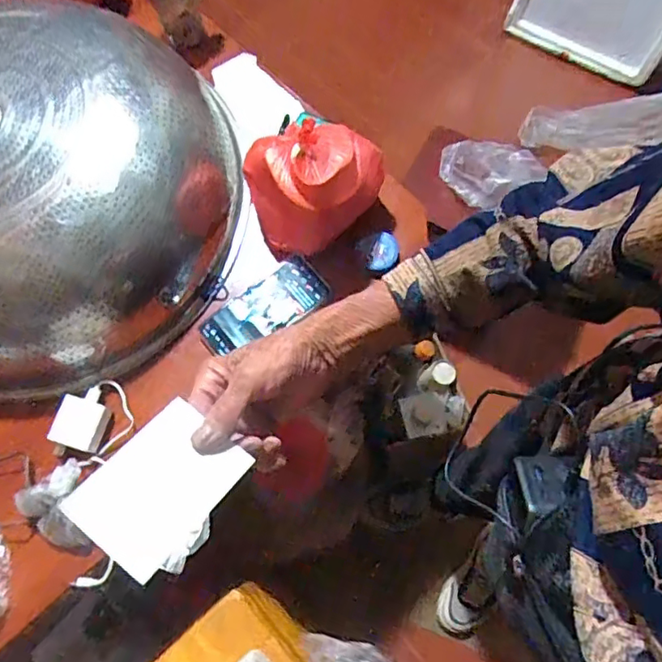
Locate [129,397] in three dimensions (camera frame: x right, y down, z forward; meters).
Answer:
(-0.248, 0.082, 0.701)

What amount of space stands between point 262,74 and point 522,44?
1.187 m

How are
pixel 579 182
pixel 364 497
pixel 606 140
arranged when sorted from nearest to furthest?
pixel 579 182
pixel 364 497
pixel 606 140

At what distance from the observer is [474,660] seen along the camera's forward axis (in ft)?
4.036

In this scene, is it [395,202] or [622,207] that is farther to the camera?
[395,202]

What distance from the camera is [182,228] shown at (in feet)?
2.395

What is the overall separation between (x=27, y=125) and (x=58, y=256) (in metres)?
0.165

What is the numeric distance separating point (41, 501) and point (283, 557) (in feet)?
2.288

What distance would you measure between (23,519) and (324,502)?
69.2 centimetres

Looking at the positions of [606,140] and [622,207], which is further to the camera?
[606,140]

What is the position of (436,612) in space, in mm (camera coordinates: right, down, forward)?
(222, 597, 1216)

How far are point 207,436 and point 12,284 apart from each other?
1.307 feet

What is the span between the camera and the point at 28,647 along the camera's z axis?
3.453 feet

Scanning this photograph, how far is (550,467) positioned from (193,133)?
1.909 ft

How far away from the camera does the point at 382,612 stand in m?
1.244

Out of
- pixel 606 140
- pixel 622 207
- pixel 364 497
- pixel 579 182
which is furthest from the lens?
pixel 606 140

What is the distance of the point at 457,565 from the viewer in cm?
125.4

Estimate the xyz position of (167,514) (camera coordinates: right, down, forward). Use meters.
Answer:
(-0.102, 0.115, 0.355)

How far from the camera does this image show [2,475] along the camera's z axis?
0.678 m

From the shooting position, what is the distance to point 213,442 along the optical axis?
0.374 meters

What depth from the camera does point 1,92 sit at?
2.213ft

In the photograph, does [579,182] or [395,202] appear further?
[395,202]

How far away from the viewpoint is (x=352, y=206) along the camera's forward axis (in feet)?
2.453
